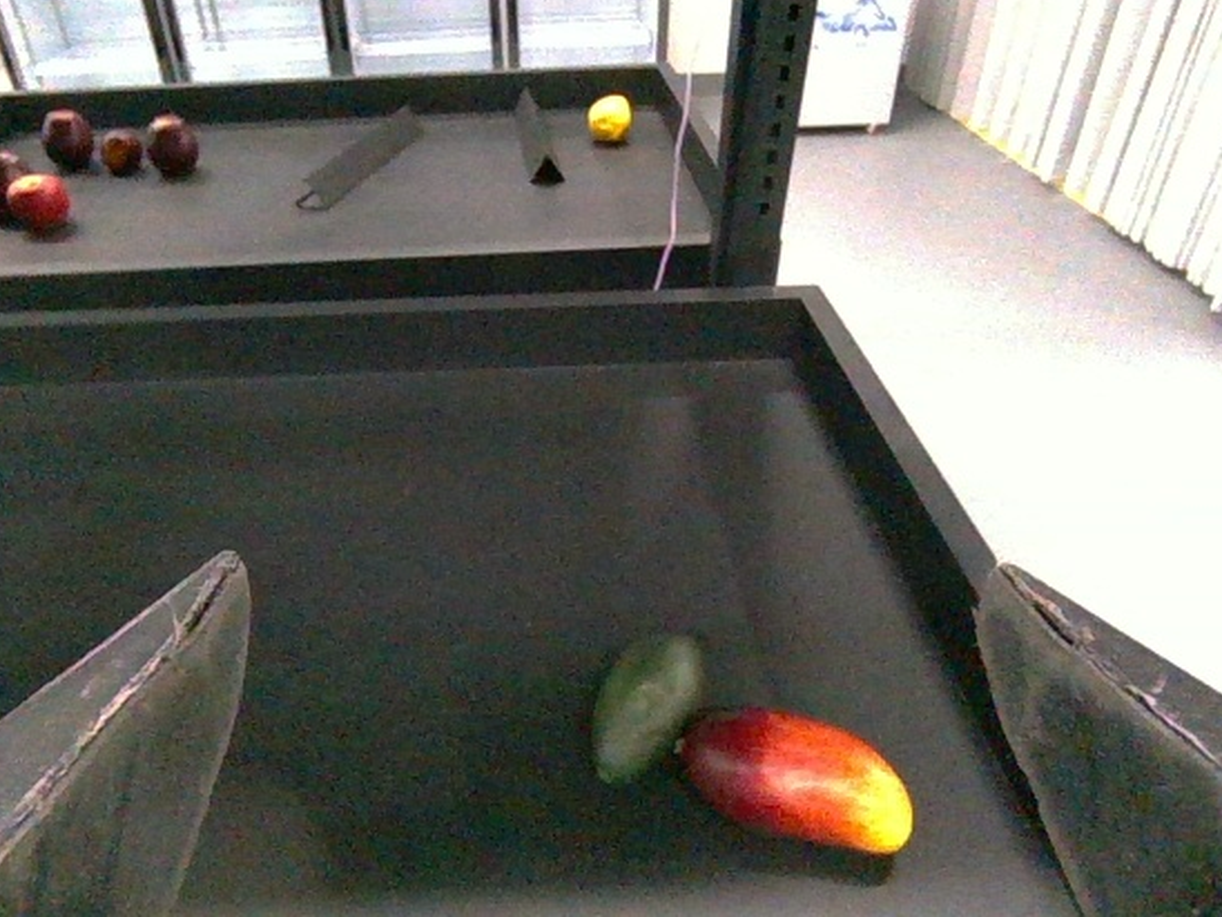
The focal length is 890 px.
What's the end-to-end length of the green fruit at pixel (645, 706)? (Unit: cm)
9.6

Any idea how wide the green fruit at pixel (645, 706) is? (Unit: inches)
2.0

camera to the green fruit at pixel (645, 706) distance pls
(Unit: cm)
49.5

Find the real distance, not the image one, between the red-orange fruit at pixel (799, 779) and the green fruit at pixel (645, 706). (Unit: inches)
3.5

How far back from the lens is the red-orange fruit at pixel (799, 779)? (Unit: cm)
45.5

